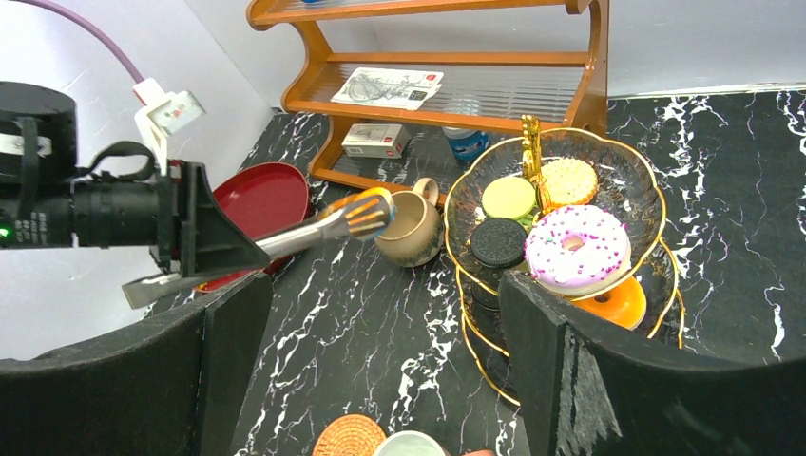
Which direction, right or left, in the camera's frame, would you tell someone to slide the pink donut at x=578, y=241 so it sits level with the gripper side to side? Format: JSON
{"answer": "left"}
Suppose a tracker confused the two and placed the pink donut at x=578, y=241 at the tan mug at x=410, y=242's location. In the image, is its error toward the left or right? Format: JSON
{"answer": "left"}
